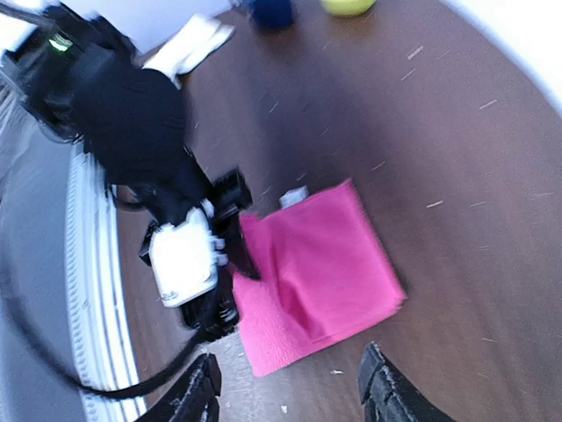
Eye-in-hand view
- gripper lateral delta to the pink towel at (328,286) (cm; use signs: + is right): +4
